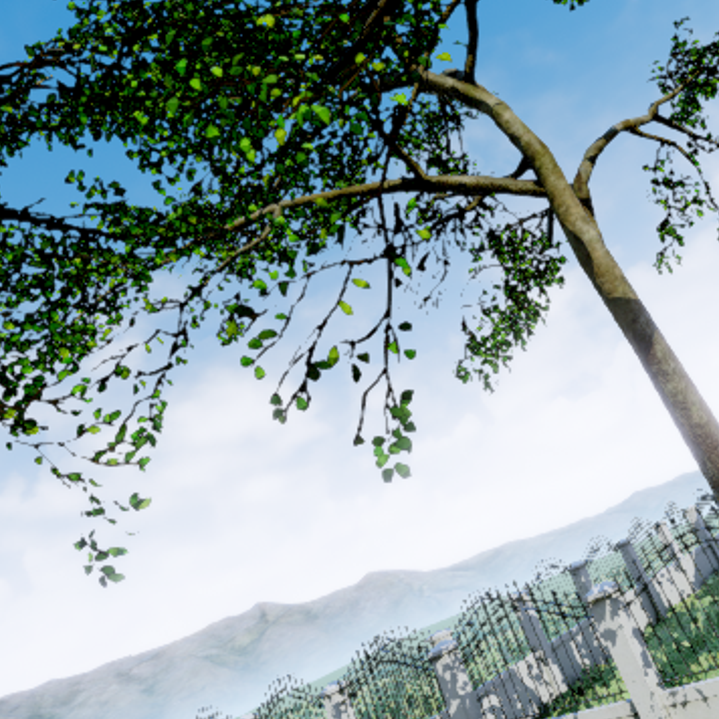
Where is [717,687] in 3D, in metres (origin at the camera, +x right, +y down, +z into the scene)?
(4.41, 3.85, 8.36)

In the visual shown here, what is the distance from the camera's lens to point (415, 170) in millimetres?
20018

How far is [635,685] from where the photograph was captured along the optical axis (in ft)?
29.6

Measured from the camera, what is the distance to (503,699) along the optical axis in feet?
52.8

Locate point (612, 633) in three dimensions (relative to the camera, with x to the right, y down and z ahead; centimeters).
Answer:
(346, 353, 921)

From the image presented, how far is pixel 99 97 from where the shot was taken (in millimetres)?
9993

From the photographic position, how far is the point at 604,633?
9288mm

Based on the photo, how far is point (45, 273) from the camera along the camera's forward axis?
22.1 m

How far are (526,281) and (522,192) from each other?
5.72m

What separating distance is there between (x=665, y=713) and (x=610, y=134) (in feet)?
59.3

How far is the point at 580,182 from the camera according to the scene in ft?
62.9

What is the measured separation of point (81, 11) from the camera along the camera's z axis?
2051 cm

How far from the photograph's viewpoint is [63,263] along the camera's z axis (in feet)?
40.0

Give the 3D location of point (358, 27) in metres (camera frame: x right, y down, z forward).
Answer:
(0.00, -3.59, 6.40)
